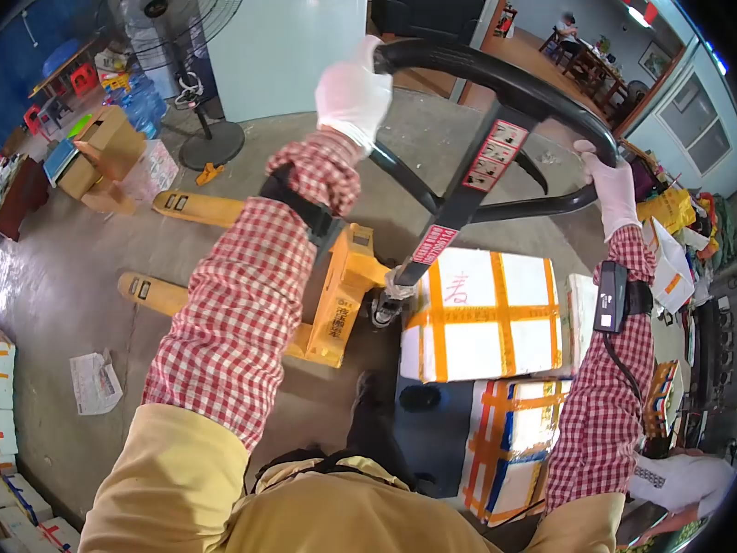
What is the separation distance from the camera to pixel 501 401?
3.037 ft

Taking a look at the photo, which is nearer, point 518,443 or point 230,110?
point 518,443

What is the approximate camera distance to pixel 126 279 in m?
1.09

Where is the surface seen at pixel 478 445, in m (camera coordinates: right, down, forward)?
(0.474, 0.695, 0.965)

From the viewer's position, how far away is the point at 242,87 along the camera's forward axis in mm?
1409

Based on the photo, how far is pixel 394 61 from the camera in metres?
0.21

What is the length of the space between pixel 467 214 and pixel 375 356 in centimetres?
92.3

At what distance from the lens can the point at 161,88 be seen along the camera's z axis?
1.46m

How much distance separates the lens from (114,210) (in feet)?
3.95

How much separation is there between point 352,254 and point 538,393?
2.842ft

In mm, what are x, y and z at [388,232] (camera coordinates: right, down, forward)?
(99, -212, 1347)

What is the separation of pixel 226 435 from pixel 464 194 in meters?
0.40

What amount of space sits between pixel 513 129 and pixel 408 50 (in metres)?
0.14

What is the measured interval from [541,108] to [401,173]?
0.21m

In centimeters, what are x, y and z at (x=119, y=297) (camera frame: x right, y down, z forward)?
(-127.6, 9.9, 103.8)

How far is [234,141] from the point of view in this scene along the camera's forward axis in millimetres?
1513

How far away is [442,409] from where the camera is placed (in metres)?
1.16

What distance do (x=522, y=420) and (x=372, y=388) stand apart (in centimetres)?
64.8

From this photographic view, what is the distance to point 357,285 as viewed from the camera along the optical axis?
94.1 cm
